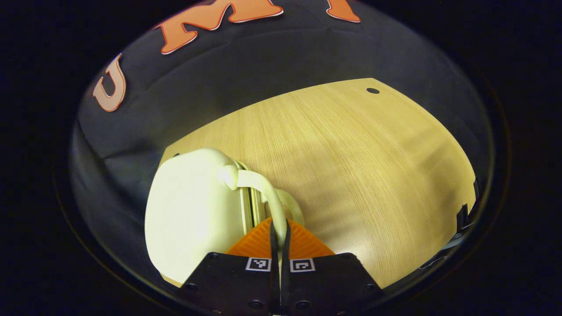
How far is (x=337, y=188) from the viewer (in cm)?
27.6

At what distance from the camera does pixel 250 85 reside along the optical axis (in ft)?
1.370

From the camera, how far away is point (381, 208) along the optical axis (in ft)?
0.715

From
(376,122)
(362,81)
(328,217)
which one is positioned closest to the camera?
(328,217)

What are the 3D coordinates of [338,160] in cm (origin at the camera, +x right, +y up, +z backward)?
(13.9, 0.0, -31.7)

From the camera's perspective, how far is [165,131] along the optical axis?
1.486 feet

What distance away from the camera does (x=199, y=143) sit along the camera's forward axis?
1.767 feet

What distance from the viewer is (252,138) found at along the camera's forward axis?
455mm

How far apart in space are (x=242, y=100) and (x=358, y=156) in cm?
44.4

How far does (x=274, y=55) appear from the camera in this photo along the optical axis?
32.8 centimetres

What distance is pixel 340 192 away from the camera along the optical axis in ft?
0.883

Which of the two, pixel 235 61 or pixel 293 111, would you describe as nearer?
pixel 235 61

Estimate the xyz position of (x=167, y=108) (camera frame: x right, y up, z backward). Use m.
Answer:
(-0.423, 0.221, -0.362)

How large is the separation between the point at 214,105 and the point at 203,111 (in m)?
0.057

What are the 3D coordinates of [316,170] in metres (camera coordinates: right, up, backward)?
(0.084, -0.027, -0.318)

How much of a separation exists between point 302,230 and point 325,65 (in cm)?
57.4

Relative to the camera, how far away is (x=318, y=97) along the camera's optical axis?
0.497 m

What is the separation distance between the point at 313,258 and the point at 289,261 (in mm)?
16

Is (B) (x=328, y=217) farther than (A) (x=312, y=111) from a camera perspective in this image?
No

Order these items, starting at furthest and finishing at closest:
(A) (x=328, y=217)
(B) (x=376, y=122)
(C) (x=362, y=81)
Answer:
(C) (x=362, y=81) > (B) (x=376, y=122) > (A) (x=328, y=217)

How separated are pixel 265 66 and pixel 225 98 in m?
0.195

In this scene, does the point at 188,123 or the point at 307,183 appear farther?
the point at 188,123

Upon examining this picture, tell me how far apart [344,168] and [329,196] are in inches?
3.35
